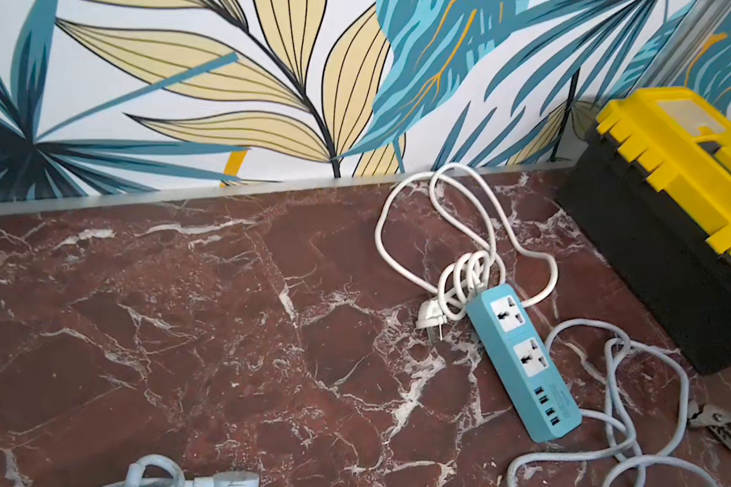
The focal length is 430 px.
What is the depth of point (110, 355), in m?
0.399
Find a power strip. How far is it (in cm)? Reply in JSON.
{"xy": [530, 376], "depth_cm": 45.6}
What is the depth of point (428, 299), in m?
0.532
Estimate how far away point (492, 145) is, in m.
0.721
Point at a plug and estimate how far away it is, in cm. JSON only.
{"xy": [229, 486], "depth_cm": 33.2}
